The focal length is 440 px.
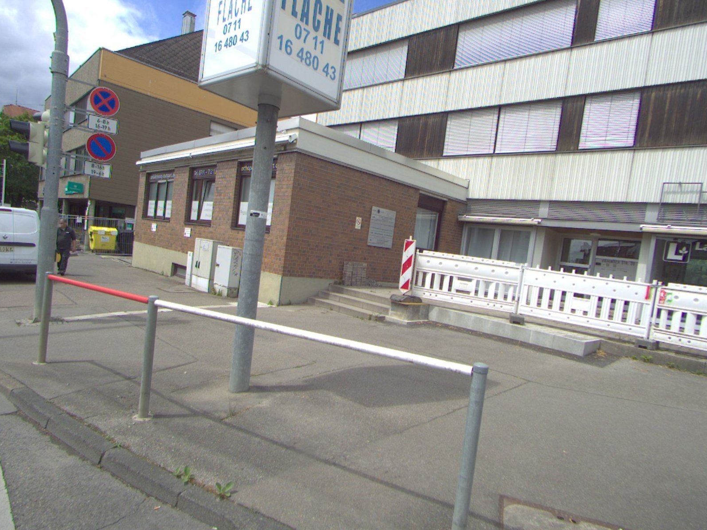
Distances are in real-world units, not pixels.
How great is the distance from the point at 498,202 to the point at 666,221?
15.0ft

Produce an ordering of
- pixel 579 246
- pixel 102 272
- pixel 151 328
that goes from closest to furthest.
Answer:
pixel 151 328 → pixel 102 272 → pixel 579 246

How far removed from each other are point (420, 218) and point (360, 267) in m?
3.56

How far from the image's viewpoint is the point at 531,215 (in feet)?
45.5

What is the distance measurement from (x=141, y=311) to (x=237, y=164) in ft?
18.0

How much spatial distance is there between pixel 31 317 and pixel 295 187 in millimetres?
5681

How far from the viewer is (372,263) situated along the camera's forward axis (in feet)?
40.4

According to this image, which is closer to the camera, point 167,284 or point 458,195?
point 167,284

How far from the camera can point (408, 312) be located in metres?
8.97

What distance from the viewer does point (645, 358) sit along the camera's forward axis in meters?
7.30

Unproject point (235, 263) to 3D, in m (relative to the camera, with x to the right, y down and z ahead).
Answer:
(-3.08, -0.04, 11.29)

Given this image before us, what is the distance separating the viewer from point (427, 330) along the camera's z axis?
333 inches

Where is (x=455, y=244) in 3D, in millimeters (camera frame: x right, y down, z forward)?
(3488, -687, 15027)

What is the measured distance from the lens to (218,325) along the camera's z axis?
7468mm

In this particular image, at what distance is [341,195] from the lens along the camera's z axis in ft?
36.7

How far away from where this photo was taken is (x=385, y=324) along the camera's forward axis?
8.92 m

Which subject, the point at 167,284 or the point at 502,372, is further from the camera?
the point at 167,284

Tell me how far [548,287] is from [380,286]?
484 cm

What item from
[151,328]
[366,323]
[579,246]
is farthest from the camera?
[579,246]

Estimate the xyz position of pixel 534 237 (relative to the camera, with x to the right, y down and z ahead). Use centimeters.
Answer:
(562, -80, 1371)

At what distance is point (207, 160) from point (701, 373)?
42.2 feet

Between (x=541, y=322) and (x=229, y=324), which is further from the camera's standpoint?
(x=541, y=322)

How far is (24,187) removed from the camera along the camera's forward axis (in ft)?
123
